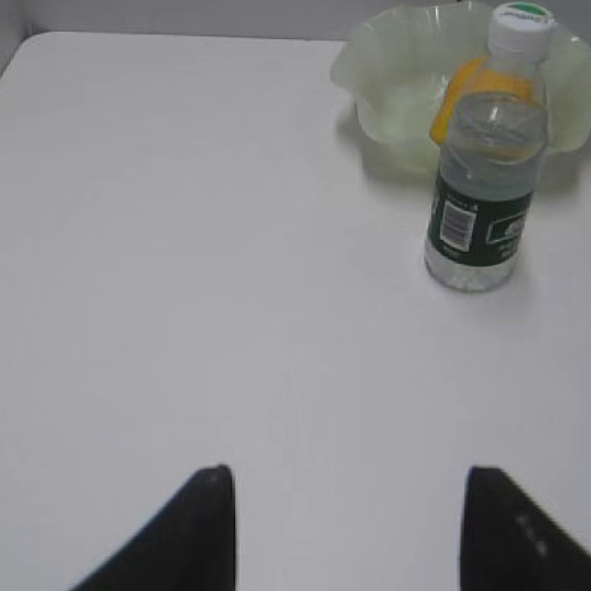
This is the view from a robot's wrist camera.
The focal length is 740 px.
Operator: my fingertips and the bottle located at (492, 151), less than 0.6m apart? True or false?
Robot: True
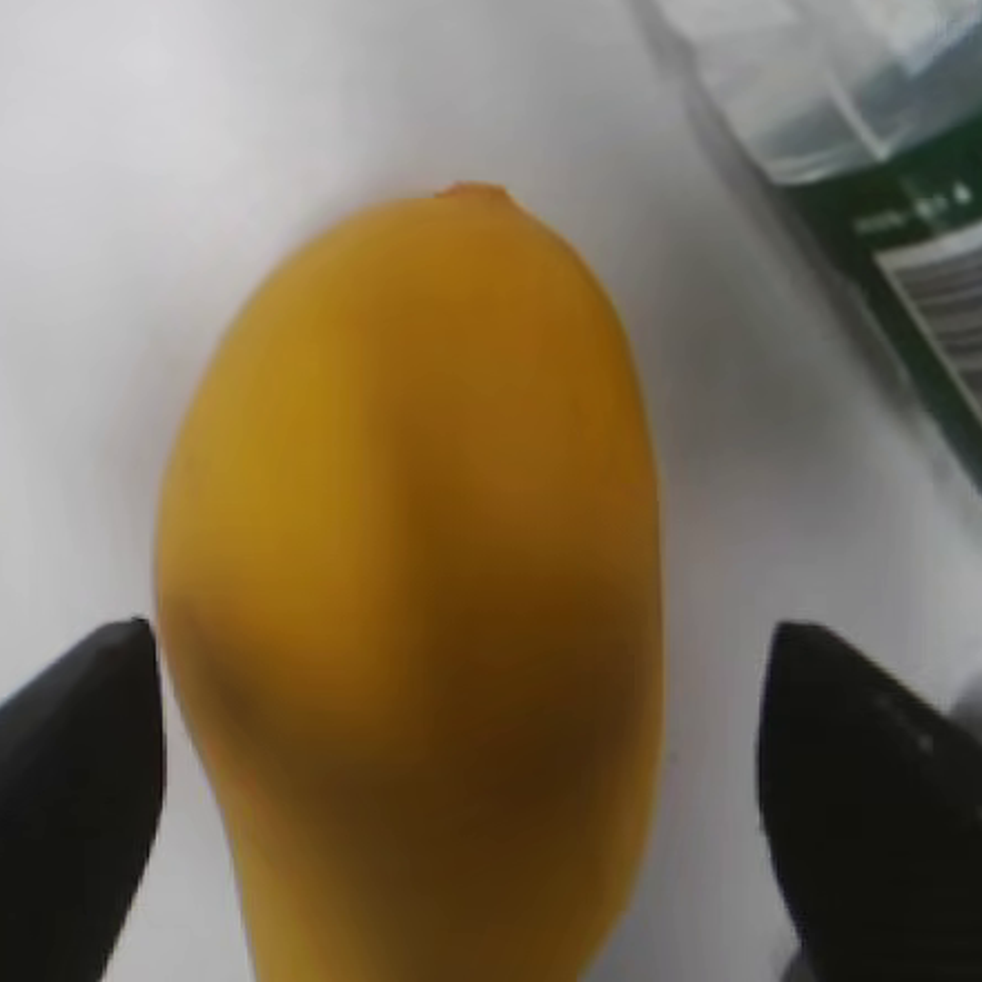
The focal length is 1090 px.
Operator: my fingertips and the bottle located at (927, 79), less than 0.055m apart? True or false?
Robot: False
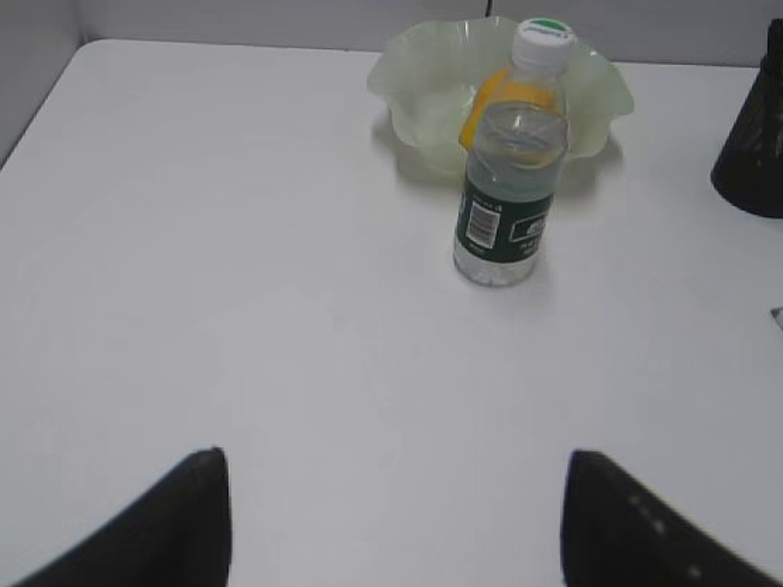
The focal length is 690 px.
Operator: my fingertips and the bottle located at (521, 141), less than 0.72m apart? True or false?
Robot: True
